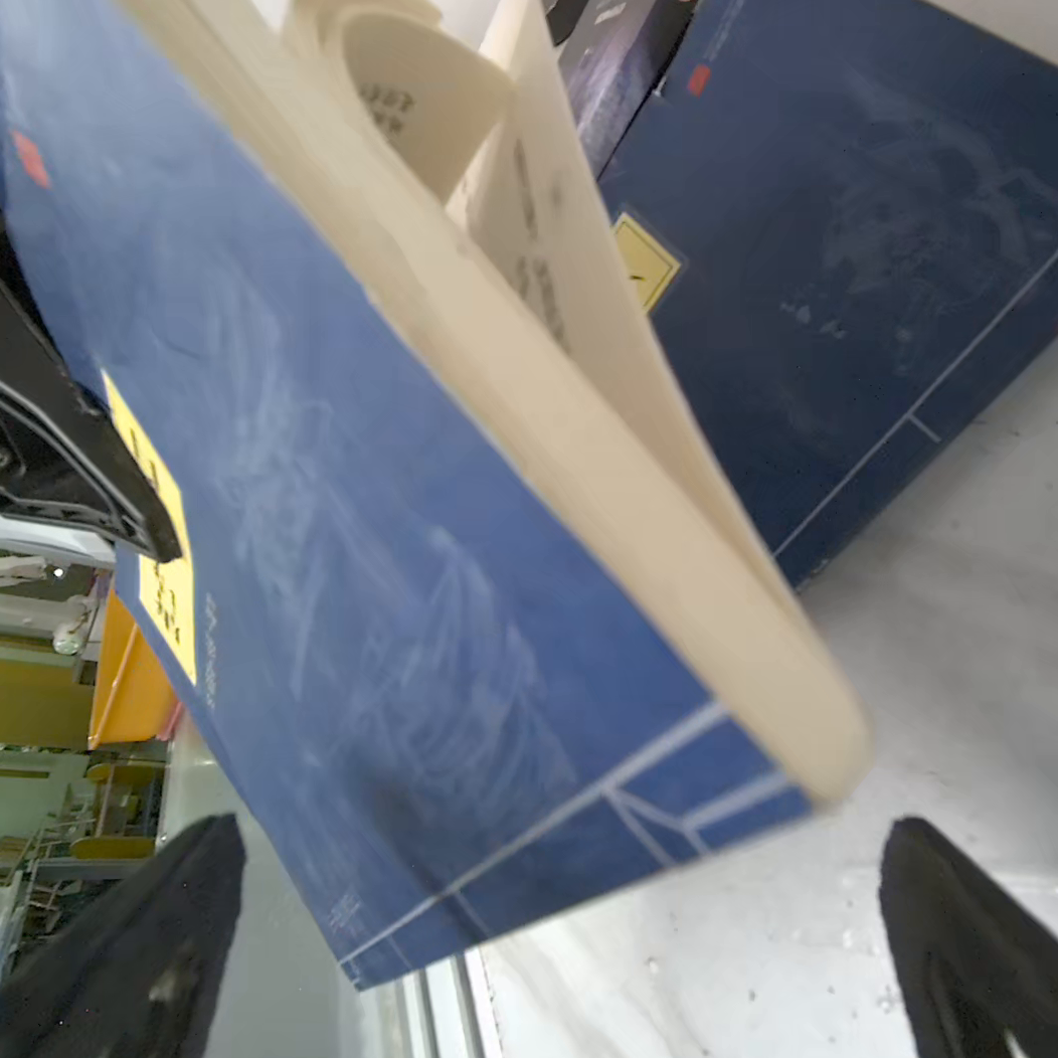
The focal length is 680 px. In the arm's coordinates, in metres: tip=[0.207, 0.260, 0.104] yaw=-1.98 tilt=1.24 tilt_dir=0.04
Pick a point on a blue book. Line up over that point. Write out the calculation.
Blue book: pixel (883, 194)
Going straight down, the gripper lands at: (563, 853)
Gap right in the image ≈ 0.049 m
Gap up in the image ≈ 0.130 m
Image right, in the arm's axes = (cos(yaw), sin(yaw)) = (cos(-1.98), sin(-1.98)) = (-0.398, -0.917)
Image up, in the arm's axes = (-sin(yaw), cos(yaw)) = (0.917, -0.398)
Move = gap right × image right + gap up × image up = 0.049 × (-0.398, -0.917) + 0.130 × (0.917, -0.398) = (0.100, -0.097) m
Goal = tip + move = (0.207, 0.260) + (0.100, -0.097) = (0.307, 0.163) m
Length of the move = √(0.100² + (-0.097)²) = 0.139 m
Lined up before moving (within 0.02 m)? 0.139 ≥ 0.02, so no
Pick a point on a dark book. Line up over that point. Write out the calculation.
Dark book: pixel (615, 55)
Going straight down, the gripper lands at: (563, 853)
Gap right in the image ≈ -0.011 m (as if seen from straight overhead; perspective puts the point's pixel right of the landing spot)
Gap up in the image ≈ 0.242 m
Image right, in the arm's axes = (cos(yaw), sin(yaw)) = (cos(-1.98), sin(-1.98)) = (-0.398, -0.917)
Image up, in the arm's axes = (-sin(yaw), cos(yaw)) = (0.917, -0.398)
Move = gap right × image right + gap up × image up = -0.011 × (-0.398, -0.917) + 0.242 × (0.917, -0.398) = (0.226, -0.086) m
Goal = tip + move = (0.207, 0.260) + (0.226, -0.086) = (0.433, 0.174) m
Length of the move = √(0.226² + (-0.086)²) = 0.242 m
Lined up before moving (within 0.02 m)? 0.242 ≥ 0.02, so no
